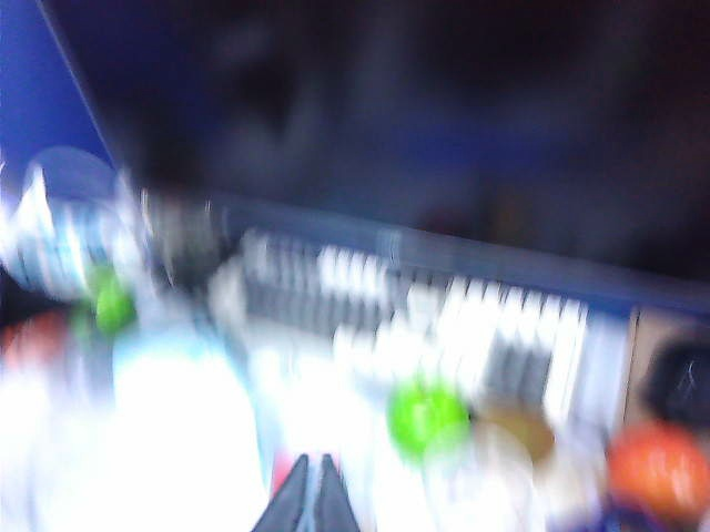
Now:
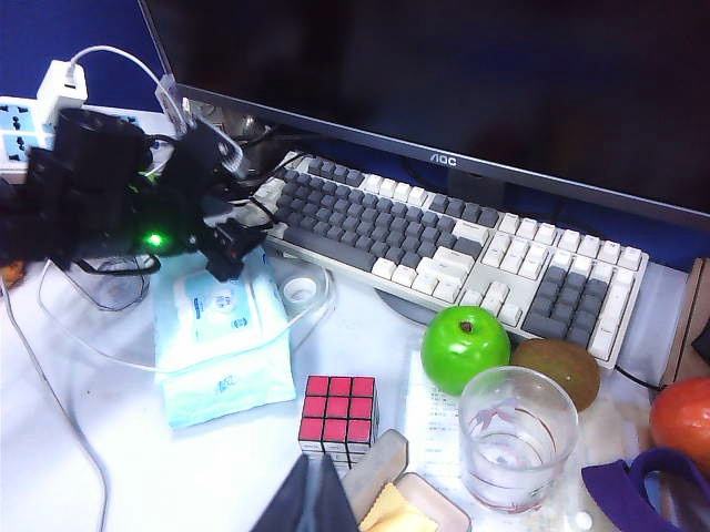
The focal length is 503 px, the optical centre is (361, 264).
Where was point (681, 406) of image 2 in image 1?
[629, 448]
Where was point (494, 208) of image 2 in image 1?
[443, 275]
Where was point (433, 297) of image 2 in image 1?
[394, 363]
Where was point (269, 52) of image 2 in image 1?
[224, 151]
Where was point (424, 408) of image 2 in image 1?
[394, 475]
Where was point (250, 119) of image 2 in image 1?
[209, 207]
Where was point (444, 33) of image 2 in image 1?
[379, 131]
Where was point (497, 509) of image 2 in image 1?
out of view
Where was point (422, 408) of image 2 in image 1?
[392, 475]
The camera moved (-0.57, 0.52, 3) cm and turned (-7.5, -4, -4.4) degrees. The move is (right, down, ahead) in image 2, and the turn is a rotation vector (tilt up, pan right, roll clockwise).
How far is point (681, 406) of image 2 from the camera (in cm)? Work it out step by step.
In image 1: (629, 448)
Lens distortion: small
Corrected for the turn = (629, 448) rotated by (7.5, 4, 4.4) degrees = (651, 403)
Shift in x = 651 - 681 = -30 px
Pixels from centre = 651 - 361 = 290 px
Depth = (focal length × move right - pixels from centre × move ahead) / shift = (503 × (-0.57) - 290 × 3) / (-30) = (-286.71 - 870) / (-30) = -1156.71 / (-30) = 38.6 cm
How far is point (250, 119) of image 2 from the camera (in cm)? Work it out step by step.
In image 1: (209, 207)
Lens distortion: small
Corrected for the turn = (209, 207) rotated by (7.5, 4, 4.4) degrees = (251, 130)
Shift in y = 130 - 119 = 11 px
Pixels from centre = 130 - 264 = -134 px
Depth = (focal length × move down - pixels from centre × move ahead) / shift = (503 × 0.52 - (-134) × 3) / 11 = (261.56 - (-402)) / 11 = 663.56 / 11 = 60.3 cm
